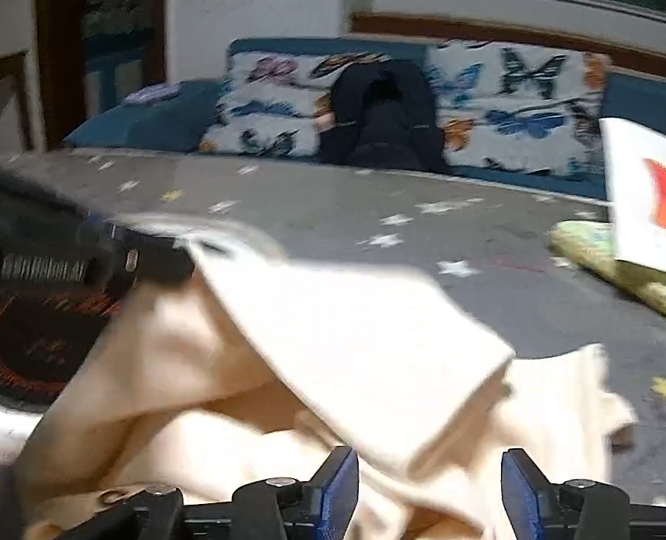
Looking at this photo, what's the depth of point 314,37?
about 201.3 centimeters

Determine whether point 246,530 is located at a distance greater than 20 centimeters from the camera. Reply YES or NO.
NO

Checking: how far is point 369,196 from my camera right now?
about 55.4 centimeters

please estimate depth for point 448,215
about 51.0 centimeters

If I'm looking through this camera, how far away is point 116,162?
about 69.8 centimeters

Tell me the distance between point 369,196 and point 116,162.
about 37.3 centimeters

